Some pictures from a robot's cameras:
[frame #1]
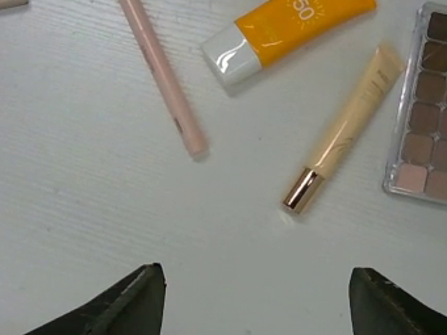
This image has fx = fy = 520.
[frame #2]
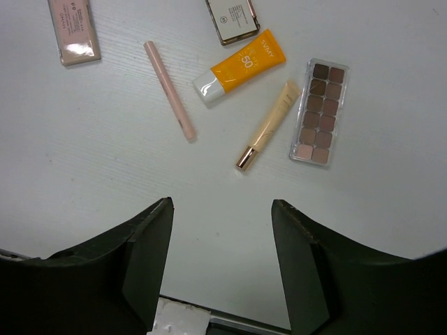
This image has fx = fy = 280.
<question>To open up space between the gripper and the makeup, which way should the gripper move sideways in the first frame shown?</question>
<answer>Left.</answer>
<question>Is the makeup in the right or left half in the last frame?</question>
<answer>Right.</answer>
